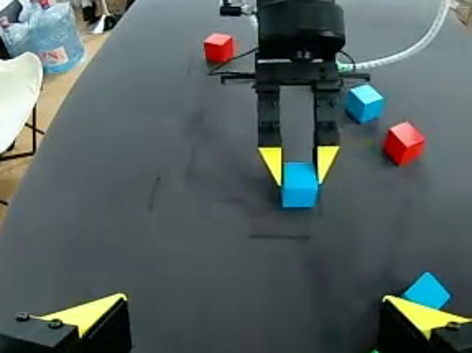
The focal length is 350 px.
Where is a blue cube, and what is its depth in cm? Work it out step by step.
Location: (300, 176)
Endpoints: (299, 163), (299, 207)
Size in pixels = 207 - 163 = 44 px
Actual size: about 4.1 cm
Distance from the camera = focal length * actual size / size in pixels = 350 * 4.1 / 44 = 32.6 cm
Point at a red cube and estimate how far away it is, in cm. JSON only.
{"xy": [403, 143], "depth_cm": 33.2}
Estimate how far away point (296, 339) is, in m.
0.25
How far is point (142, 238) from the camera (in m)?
0.31
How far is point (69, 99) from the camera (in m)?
0.45
